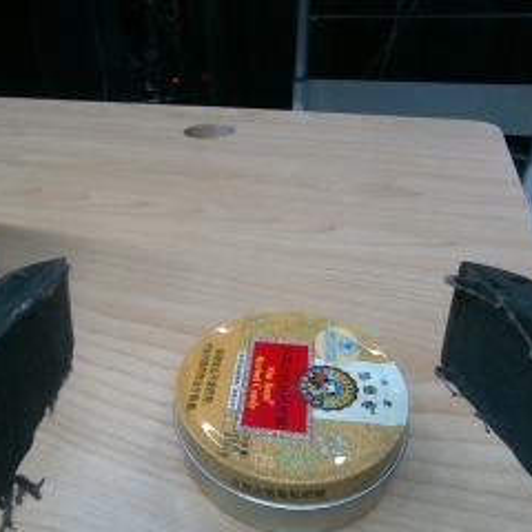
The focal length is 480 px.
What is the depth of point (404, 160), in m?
0.372
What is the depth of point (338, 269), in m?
0.246
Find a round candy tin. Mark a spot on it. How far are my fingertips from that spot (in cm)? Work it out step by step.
Where the fingertips would meet: at (247, 293), depth ≈ 11.2 cm
Round candy tin: at (293, 402), depth ≈ 14.1 cm
Ahead = object depth − fingertip depth = 14.1 − 11.2 = 2.9 cm
Right of the fingertips ≈ 1.6 cm
Down from the fingertips ≈ 3.4 cm
Total distance = √(ahead² + right² + down²) = √(2.9² + 1.6² + 3.4²) = 4.7 cm
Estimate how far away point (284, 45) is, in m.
1.784
